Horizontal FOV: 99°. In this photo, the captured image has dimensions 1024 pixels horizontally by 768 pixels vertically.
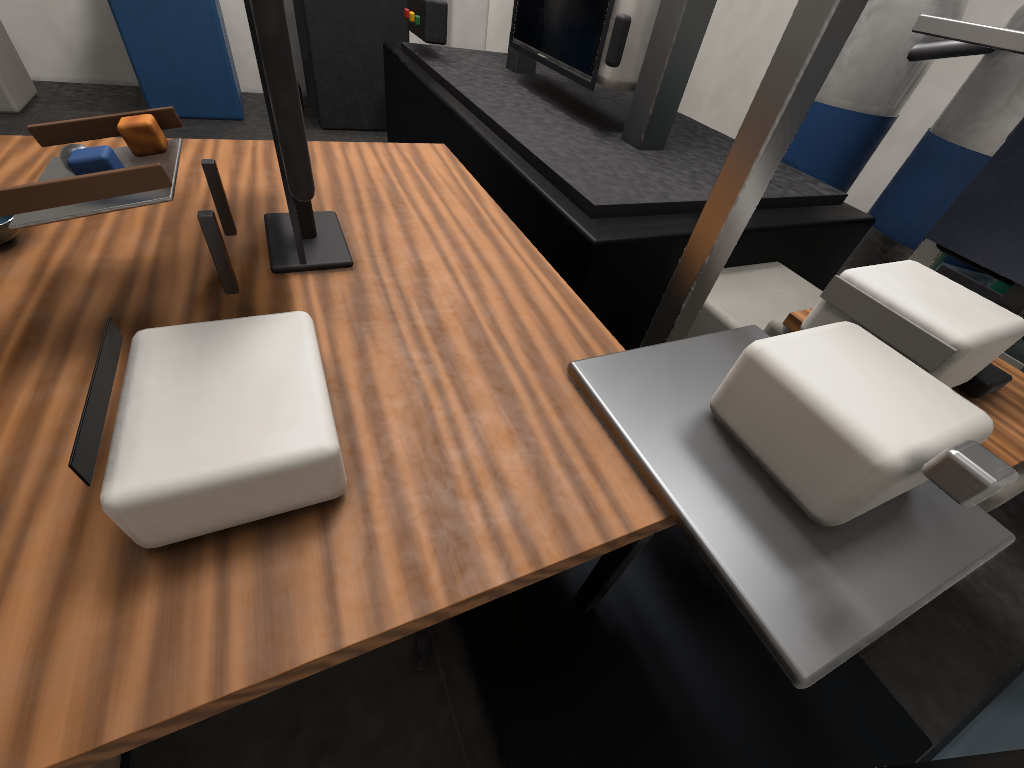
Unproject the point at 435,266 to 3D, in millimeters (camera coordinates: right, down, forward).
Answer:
(-195, -300, 1118)

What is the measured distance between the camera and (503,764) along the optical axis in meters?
1.00

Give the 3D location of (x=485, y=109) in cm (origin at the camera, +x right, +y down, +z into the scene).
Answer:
(-13.2, -137.0, 218.4)

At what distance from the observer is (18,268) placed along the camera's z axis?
88.3 cm

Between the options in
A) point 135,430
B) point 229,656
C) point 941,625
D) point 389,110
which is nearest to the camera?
point 229,656

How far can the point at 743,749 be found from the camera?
1.07m

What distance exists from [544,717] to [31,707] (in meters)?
0.96

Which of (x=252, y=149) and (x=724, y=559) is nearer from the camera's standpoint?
(x=724, y=559)

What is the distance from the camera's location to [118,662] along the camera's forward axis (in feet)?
1.53

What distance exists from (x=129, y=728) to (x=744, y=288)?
1.95 m

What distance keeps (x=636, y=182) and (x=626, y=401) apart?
127.1 cm

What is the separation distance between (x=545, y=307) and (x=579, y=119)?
1.77 metres

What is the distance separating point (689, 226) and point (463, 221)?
870 millimetres

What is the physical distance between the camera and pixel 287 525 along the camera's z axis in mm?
597

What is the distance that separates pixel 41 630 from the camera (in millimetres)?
477

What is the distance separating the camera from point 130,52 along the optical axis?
10.388 ft

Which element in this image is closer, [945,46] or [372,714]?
[372,714]

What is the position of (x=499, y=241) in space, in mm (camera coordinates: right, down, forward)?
(-36, -412, 1264)

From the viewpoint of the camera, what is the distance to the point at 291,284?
0.98 meters

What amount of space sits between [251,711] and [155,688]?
0.77m

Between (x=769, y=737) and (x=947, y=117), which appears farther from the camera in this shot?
(x=947, y=117)

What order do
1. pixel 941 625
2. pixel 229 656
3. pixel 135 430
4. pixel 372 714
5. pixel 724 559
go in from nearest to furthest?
1. pixel 229 656
2. pixel 135 430
3. pixel 724 559
4. pixel 372 714
5. pixel 941 625

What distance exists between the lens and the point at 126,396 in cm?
56.5
